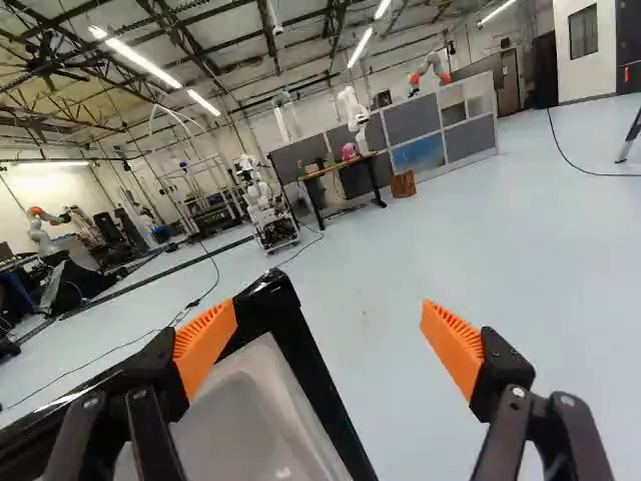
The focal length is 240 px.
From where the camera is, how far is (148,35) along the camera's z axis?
4350mm

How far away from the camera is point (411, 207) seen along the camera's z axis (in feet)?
9.441

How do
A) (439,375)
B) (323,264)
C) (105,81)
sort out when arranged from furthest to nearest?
(105,81)
(323,264)
(439,375)

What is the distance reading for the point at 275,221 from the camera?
9.631ft

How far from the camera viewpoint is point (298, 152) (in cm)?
333.9

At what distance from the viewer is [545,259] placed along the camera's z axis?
1.286 m

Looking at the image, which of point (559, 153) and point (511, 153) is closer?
point (559, 153)

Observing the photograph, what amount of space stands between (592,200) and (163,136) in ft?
29.083

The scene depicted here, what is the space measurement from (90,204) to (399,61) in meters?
10.009

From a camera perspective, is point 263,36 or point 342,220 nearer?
point 342,220

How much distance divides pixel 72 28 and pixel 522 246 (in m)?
6.734

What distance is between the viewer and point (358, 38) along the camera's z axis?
6.722 metres

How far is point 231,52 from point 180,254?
5.222 m

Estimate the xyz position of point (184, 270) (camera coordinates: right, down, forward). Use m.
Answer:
(-2.319, 0.275, 3.787)

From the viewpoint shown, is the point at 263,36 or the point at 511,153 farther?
the point at 263,36

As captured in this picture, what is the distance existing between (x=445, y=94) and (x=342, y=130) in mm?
1636

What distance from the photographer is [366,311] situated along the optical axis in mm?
1406

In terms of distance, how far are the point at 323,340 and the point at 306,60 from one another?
321.37 inches

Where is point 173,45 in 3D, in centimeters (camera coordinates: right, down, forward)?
(-332.9, -440.7, 489.8)

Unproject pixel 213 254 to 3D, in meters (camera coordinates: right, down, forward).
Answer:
(-2.022, 0.023, 4.130)

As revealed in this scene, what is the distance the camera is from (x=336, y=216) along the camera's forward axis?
364.0 cm

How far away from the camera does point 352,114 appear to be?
285.6cm

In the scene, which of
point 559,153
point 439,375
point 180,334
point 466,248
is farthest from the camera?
point 559,153
